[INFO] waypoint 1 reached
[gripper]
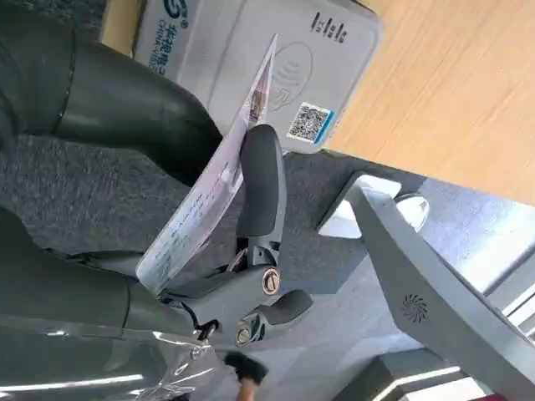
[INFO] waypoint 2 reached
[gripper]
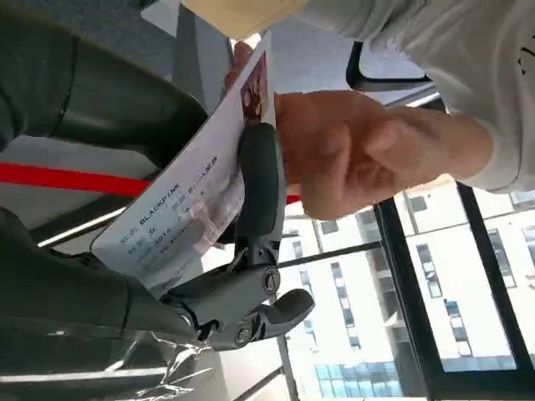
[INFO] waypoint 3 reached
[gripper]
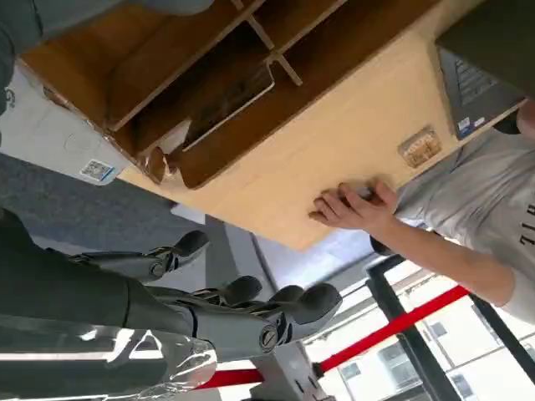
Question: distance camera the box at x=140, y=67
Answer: The box at x=140, y=67 sits about 21.4 cm away.

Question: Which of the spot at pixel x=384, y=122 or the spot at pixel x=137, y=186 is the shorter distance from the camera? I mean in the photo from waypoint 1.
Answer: The spot at pixel x=384, y=122 is closest.

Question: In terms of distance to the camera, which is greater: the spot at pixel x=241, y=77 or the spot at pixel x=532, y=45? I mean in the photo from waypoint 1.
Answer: The spot at pixel x=532, y=45 is more distant.

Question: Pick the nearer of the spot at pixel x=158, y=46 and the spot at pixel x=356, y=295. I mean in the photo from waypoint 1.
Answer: The spot at pixel x=158, y=46 is closer to the camera.

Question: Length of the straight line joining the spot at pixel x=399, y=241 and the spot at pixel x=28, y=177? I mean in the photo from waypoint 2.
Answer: Just about 280.8 cm.

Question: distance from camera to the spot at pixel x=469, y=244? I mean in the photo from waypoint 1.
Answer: I'd estimate 227.7 cm.

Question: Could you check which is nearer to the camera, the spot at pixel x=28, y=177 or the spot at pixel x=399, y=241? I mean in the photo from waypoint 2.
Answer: The spot at pixel x=28, y=177, by the look of it.

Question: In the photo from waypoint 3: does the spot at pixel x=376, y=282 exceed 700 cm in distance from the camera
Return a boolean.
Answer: false

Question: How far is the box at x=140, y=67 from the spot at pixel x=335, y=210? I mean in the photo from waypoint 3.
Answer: About 44.0 cm apart.

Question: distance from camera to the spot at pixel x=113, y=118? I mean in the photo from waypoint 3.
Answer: Roughly 20.3 cm.

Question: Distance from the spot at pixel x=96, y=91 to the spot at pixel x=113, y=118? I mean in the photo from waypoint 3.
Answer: Approximately 2.5 cm.

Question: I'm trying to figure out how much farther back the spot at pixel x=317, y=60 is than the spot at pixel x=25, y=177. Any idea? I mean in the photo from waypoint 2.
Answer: I'd say 138.1 cm.

